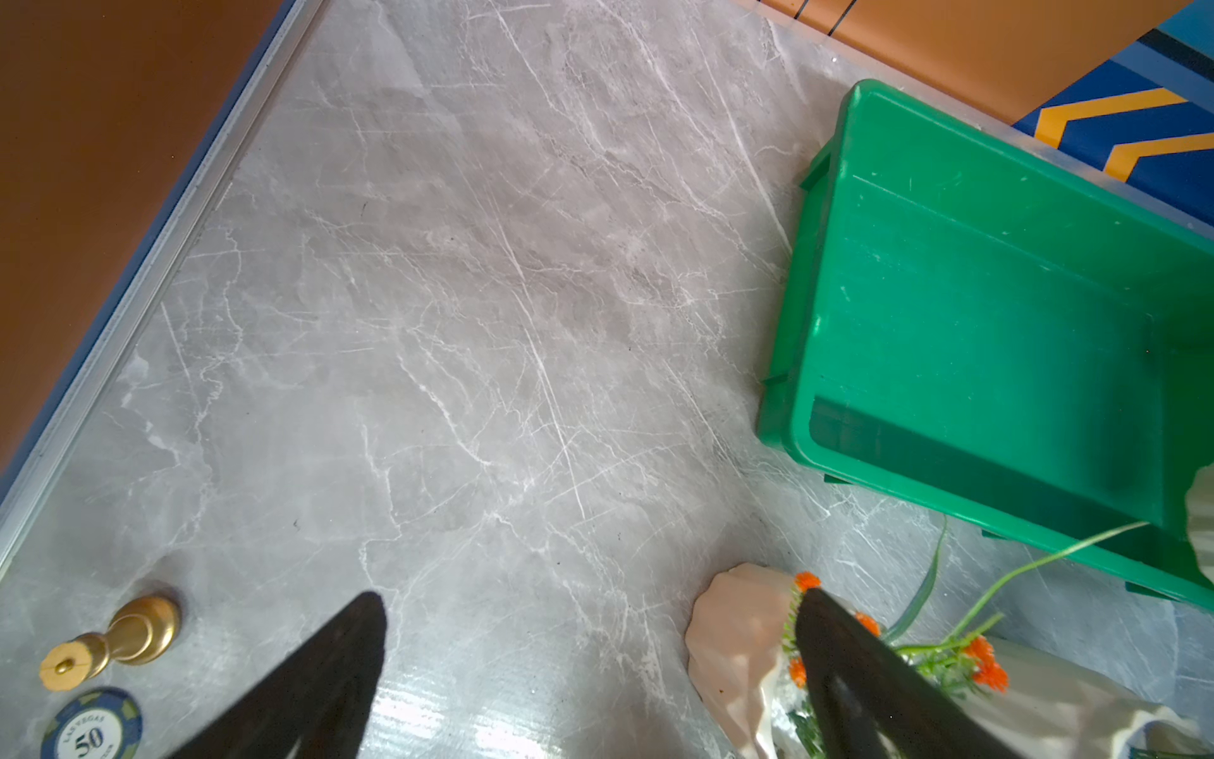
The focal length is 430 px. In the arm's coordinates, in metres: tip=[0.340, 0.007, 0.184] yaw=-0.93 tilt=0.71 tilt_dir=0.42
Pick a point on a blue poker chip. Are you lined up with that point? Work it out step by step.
Blue poker chip: pixel (95, 728)
Where the gripper would land if lowered straight down: (543, 526)
Error right in the picture ≈ -0.212 m
Error up in the picture ≈ -0.083 m
Picture right, in the arm's axes = (cos(yaw), sin(yaw)) = (cos(-0.93), sin(-0.93)) = (0.598, -0.802)
Picture up, in the arm's axes = (-sin(yaw), cos(yaw)) = (0.802, 0.598)
Move = error right × picture right + error up × picture up = -0.212 × (0.598, -0.802) + (-0.083) × (0.802, 0.598) = (-0.193, 0.120) m
Goal = tip + move = (0.340, 0.007) + (-0.193, 0.120) = (0.147, 0.127) m
Length of the move = √((-0.193)² + 0.120²) = 0.227 m
Lined up (within 0.02 m)? 0.227 ≥ 0.02, so no
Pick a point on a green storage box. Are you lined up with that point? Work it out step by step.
Green storage box: pixel (993, 377)
Where the gripper would land if lowered straight down: (543, 526)
Error right in the picture ≈ 0.343 m
Error up in the picture ≈ 0.096 m
Picture right, in the arm's axes = (cos(yaw), sin(yaw)) = (cos(-0.93), sin(-0.93)) = (0.598, -0.802)
Picture up, in the arm's axes = (-sin(yaw), cos(yaw)) = (0.802, 0.598)
Move = error right × picture right + error up × picture up = 0.343 × (0.598, -0.802) + 0.096 × (0.802, 0.598) = (0.282, -0.218) m
Goal = tip + move = (0.340, 0.007) + (0.282, -0.218) = (0.622, -0.211) m
Length of the move = √(0.282² + (-0.218)²) = 0.356 m
Lined up (within 0.02 m)? 0.356 ≥ 0.02, so no
